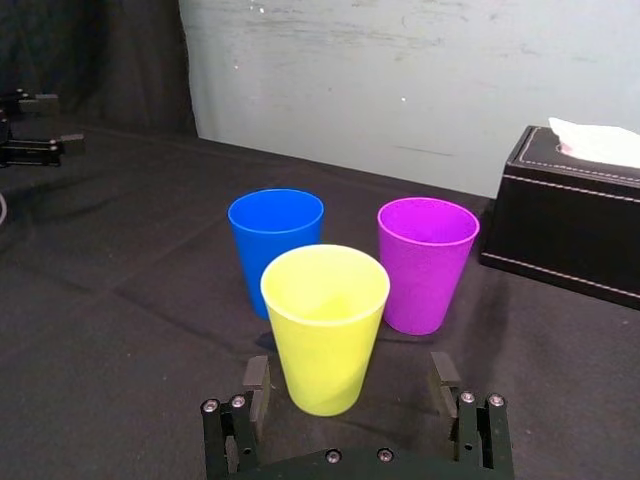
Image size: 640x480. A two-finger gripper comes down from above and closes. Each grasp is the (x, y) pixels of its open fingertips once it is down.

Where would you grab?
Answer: [[246, 322], [404, 324]]

